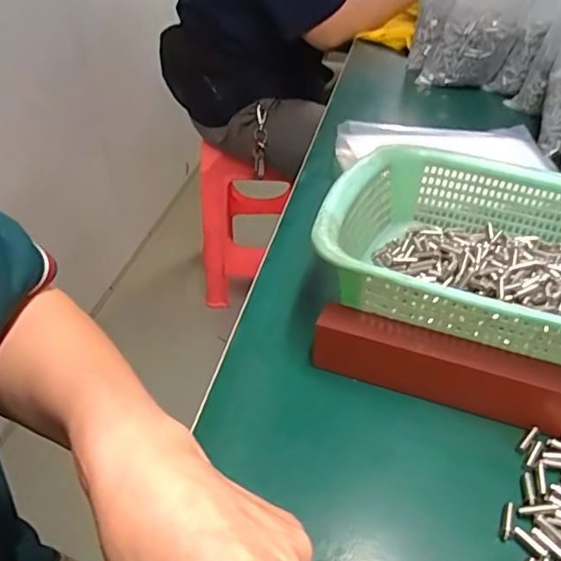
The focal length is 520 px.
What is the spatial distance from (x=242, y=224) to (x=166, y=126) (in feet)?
1.233

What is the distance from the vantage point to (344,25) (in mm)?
1112

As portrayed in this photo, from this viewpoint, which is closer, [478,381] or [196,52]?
[478,381]

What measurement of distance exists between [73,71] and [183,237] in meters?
0.591

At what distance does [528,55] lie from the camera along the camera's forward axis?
0.834 meters

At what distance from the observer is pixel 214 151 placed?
56.95 inches

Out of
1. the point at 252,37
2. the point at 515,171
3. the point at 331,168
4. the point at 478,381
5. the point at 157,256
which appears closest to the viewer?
the point at 478,381

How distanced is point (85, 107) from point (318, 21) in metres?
0.852

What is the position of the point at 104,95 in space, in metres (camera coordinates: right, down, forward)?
(-0.476, -0.499, 1.658)

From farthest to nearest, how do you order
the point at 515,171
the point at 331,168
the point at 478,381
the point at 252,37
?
the point at 252,37
the point at 331,168
the point at 515,171
the point at 478,381

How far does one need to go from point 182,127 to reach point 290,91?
1.901 ft

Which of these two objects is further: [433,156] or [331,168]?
[331,168]

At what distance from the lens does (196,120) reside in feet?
4.503

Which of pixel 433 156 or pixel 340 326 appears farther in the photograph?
pixel 433 156

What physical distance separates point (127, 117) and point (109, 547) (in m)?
1.677

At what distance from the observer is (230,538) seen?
0.597 feet

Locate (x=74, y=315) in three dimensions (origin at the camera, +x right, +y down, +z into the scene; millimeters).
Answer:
(-121, 24, 336)

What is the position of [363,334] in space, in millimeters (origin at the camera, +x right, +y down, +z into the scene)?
(52, 34, 318)

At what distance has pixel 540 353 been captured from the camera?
0.981ft

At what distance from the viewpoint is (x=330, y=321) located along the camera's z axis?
324 millimetres

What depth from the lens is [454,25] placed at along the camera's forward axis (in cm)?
86.1

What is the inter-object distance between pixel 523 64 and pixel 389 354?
2.401ft

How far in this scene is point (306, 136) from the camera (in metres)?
1.297
